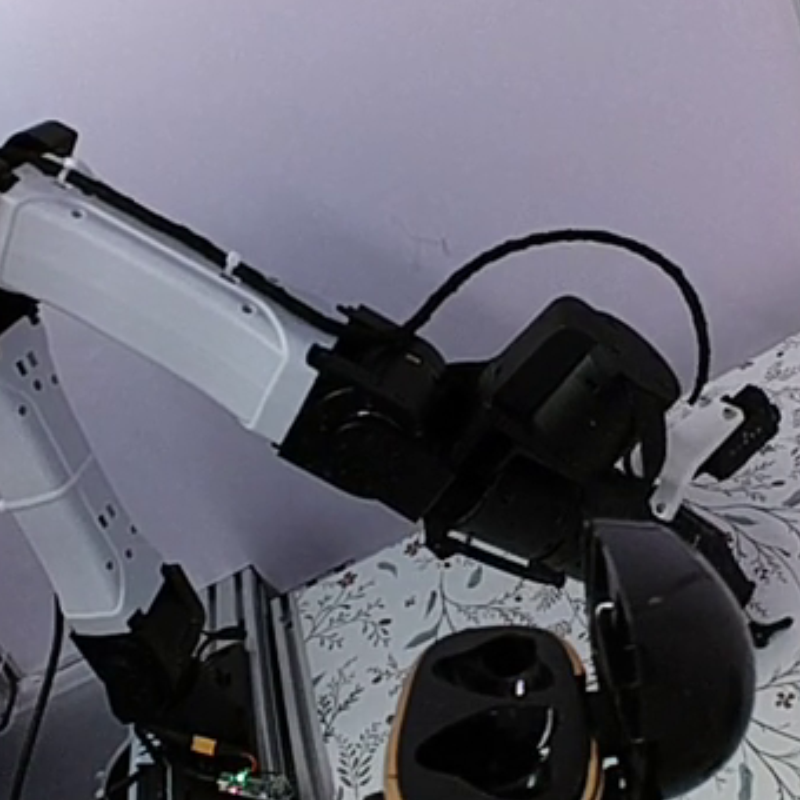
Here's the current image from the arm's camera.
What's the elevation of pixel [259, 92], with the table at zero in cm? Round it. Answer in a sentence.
Its height is 39 cm.
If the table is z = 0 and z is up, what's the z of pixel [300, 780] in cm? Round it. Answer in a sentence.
Its height is 0 cm.
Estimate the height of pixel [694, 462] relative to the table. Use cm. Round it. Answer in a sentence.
It's 13 cm up.
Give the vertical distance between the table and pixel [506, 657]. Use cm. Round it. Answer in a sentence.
Its height is 31 cm.
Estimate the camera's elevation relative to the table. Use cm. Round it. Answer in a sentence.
The camera is at 38 cm.
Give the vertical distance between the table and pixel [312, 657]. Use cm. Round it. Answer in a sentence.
Its height is 0 cm.
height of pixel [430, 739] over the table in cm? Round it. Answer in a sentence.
Its height is 32 cm.
